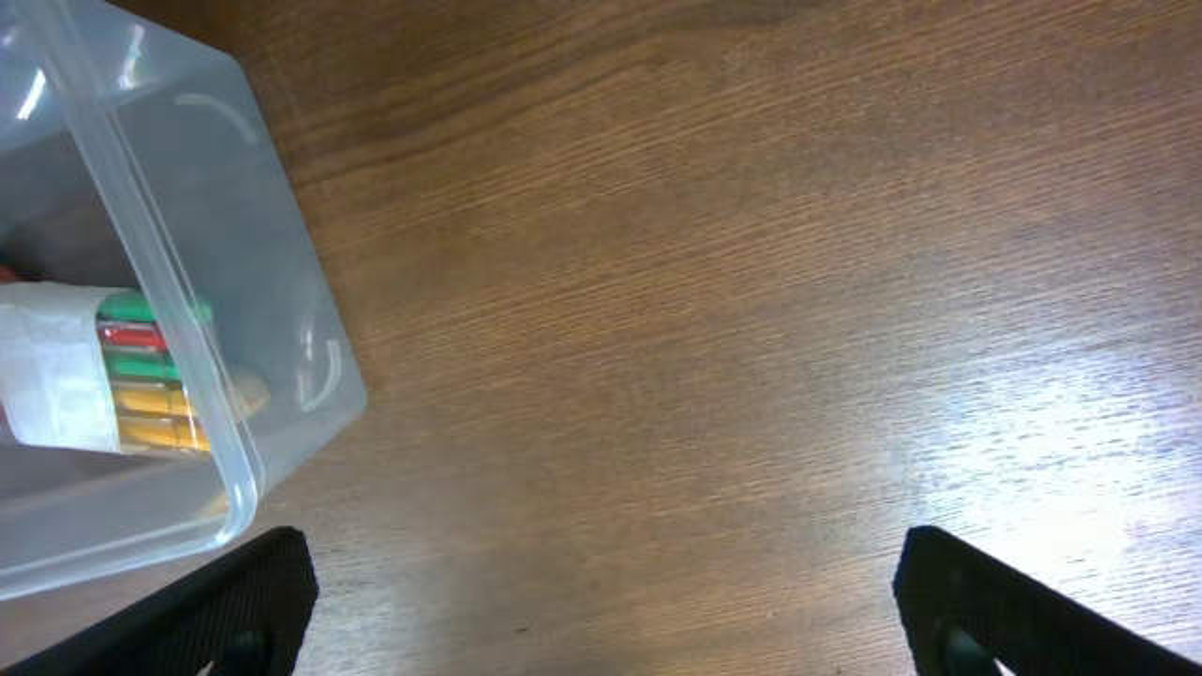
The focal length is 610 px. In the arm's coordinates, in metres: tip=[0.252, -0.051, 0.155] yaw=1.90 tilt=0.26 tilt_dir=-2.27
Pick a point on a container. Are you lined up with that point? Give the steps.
Container: pixel (226, 320)
Where the gripper would land: (652, 338)
Gap right in the picture ≈ -0.135 m
Gap up in the picture ≈ 0.017 m
Picture right, in the arm's axes = (cos(yaw), sin(yaw)) = (cos(1.90), sin(1.90)) = (-0.323, 0.946)
Picture up, in the arm's axes = (-sin(yaw), cos(yaw)) = (-0.946, -0.323)
Move = gap right × picture right + gap up × picture up = -0.135 × (-0.323, 0.946) + 0.017 × (-0.946, -0.323) = (0.028, -0.133) m
Target = tip + move = (0.252, -0.051) + (0.028, -0.133) = (0.280, -0.184) m
Length of the move = √(0.028² + (-0.133)²) = 0.136 m
Lined up (within 0.02 m)? 0.136 ≥ 0.02, so no
